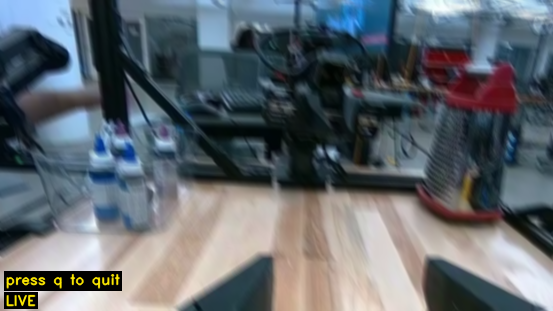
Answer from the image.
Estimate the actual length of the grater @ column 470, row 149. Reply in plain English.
25.4 cm.
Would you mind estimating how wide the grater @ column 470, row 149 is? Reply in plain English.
It measures about 11.8 cm.
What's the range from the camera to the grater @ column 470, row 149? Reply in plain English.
60.6 cm from the camera.
